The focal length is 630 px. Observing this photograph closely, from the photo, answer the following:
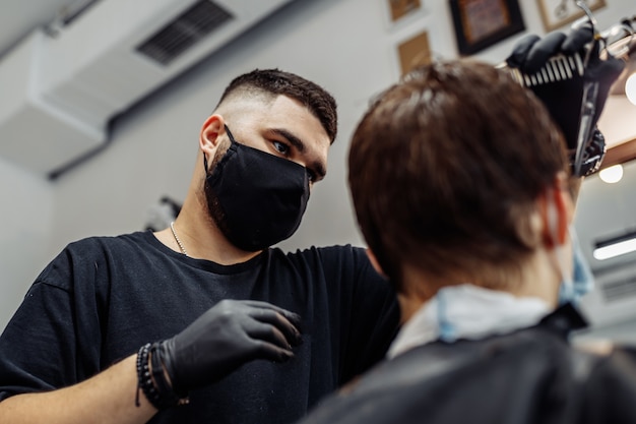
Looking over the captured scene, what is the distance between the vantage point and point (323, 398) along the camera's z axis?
1655mm

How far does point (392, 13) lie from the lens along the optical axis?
2.77 meters

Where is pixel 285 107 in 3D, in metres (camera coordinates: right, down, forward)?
(-0.10, -0.31, 1.89)

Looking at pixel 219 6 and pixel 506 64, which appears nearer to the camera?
pixel 506 64

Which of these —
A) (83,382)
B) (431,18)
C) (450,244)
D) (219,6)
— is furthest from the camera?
(219,6)

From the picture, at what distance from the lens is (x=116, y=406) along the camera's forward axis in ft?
4.25

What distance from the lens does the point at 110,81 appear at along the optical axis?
359cm

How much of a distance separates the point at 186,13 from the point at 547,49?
2.27 meters

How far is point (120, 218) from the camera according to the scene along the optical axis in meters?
3.58

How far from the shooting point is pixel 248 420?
1515mm

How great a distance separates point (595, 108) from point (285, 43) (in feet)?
6.76

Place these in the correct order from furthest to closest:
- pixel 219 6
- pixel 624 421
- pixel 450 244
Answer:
pixel 219 6
pixel 450 244
pixel 624 421

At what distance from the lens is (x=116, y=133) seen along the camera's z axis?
3.92 m

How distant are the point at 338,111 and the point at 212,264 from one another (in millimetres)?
1270

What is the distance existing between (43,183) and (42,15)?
3.51 feet

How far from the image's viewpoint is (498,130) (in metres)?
0.90

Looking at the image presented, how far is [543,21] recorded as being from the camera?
2.34m

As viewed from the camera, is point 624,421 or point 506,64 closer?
point 624,421

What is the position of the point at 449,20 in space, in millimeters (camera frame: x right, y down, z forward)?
(546, -792, 2623)

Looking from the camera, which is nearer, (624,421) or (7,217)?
(624,421)

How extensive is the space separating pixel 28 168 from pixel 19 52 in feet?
2.42

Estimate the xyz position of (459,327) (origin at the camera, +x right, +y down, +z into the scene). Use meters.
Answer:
(0.19, 0.15, 0.84)

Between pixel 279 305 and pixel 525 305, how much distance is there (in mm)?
989
